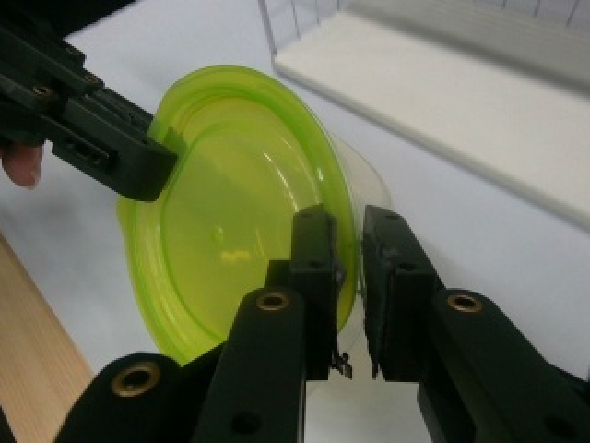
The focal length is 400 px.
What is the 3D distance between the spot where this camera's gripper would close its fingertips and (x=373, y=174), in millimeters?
149

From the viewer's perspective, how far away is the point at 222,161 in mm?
144

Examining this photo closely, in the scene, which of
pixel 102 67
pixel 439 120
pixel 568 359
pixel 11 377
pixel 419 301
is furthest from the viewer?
pixel 102 67

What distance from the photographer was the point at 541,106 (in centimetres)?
24.9

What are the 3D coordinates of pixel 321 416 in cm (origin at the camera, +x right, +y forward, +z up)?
(1.2, 17.9, -8.7)

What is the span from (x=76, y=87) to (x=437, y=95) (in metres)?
0.218

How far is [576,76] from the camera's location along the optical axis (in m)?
0.259

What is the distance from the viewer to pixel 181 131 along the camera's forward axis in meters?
0.158

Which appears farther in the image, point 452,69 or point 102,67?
point 102,67

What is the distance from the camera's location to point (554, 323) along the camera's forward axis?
0.609 feet

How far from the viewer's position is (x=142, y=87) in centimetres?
34.8

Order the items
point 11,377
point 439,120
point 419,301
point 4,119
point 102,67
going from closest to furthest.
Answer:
point 419,301 → point 4,119 → point 11,377 → point 439,120 → point 102,67

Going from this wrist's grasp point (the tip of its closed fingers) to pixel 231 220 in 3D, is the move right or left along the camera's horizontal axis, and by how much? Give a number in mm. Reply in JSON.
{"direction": "left", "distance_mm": 35}

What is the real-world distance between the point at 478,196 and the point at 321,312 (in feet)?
0.629

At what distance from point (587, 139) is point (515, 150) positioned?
0.041m

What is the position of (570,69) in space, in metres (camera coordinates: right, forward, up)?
(0.186, 0.264, 0.103)

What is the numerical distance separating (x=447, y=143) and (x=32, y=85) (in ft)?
0.698

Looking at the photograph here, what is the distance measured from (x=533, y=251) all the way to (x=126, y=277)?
0.749 ft

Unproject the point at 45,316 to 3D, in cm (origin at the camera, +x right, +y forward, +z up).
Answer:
(-14.5, 23.6, -5.5)

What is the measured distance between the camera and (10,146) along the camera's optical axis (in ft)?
0.604

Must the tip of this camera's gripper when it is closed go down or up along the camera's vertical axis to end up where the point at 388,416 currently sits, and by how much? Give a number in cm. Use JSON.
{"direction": "down", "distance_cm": 7.9}

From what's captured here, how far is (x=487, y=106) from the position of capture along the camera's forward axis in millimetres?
257

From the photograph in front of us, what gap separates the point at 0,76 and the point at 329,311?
0.132 m

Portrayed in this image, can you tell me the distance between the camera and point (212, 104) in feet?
0.472

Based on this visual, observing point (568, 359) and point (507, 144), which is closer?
point (568, 359)

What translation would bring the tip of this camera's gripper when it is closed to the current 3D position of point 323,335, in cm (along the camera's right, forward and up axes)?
(-0.6, -3.8, -1.5)

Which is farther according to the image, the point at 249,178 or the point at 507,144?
the point at 507,144
